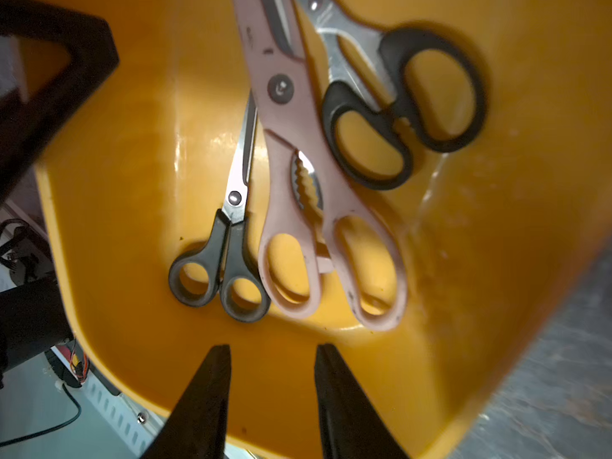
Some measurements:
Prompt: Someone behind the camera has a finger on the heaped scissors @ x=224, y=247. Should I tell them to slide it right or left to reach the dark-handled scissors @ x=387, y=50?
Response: right

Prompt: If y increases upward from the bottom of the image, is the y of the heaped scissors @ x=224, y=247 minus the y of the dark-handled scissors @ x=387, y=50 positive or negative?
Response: negative

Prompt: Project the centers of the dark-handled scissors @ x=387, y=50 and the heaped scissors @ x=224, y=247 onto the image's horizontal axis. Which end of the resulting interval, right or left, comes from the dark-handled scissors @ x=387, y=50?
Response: right

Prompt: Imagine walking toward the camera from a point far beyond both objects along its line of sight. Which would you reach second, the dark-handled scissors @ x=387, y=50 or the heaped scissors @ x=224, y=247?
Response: the dark-handled scissors

